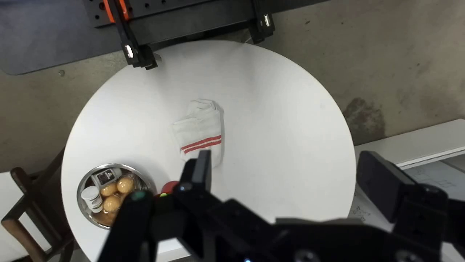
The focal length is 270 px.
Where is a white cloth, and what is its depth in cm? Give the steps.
Location: (196, 128)
Opposite edges: (173, 133), (221, 133)
Size in the image = 221 - 173 = 48 px
Actual size ≈ 13.5 cm
Distance = focal length · actual size / size in the image = 270 · 13.5 / 48 = 75.9 cm
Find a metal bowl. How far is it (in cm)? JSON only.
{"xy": [146, 184], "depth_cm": 75.2}
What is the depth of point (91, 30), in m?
0.559
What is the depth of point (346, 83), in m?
1.556
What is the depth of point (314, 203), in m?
0.869
